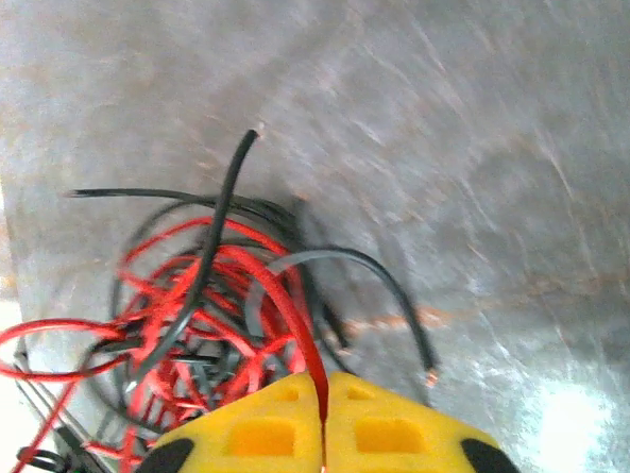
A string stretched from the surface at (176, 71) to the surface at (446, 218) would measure 15.5 centimeters.
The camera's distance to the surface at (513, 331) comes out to 10.8 centimeters.
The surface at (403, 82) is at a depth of 12.0 centimeters.
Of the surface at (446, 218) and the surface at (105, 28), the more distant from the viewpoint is the surface at (105, 28).
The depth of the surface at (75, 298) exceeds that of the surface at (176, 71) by 16.1 centimeters.
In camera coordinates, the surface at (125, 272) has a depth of 26.9 centimeters.
